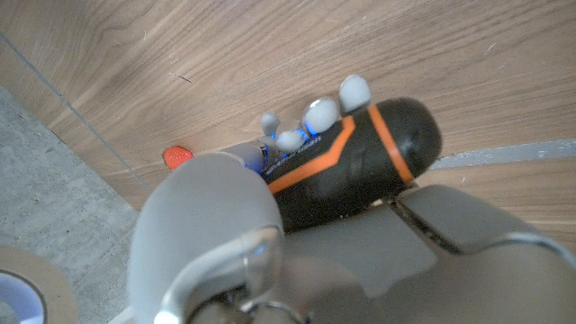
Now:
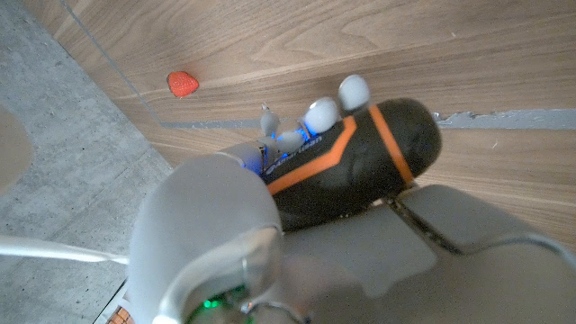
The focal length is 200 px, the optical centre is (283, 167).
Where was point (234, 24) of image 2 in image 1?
[225, 106]
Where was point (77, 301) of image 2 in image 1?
out of view
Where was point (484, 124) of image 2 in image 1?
[449, 164]
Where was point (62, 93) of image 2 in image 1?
[50, 177]
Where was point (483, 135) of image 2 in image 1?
[451, 172]
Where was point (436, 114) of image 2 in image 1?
hidden
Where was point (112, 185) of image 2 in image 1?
[97, 266]
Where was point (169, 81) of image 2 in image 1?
[164, 156]
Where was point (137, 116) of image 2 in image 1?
[127, 189]
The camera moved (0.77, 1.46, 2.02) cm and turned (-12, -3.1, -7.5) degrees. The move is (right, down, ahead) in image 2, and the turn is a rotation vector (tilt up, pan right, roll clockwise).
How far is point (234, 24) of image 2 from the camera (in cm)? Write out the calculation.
Same point in image 1: (225, 106)
Lens distortion: small, but non-square pixels can throw off triangulation
Depth ≈ 25.5 cm
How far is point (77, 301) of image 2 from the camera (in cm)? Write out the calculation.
Same point in image 1: out of view, so can't triangulate
Depth ≈ 64.8 cm
